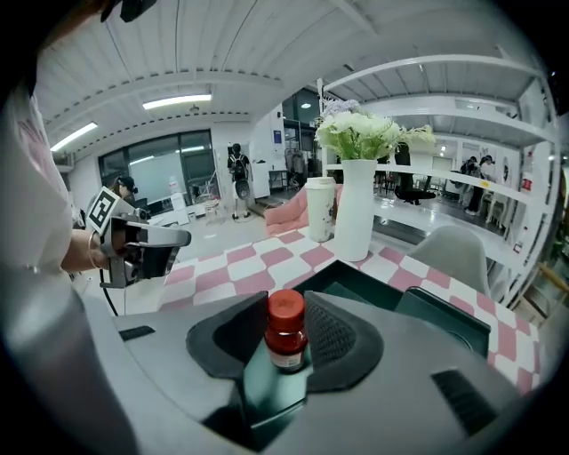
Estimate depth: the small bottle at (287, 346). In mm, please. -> 99
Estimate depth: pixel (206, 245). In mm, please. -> 2108
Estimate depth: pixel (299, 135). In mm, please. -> 4758
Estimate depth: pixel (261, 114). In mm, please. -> 3065
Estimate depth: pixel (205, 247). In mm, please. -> 2047
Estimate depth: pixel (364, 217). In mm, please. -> 270
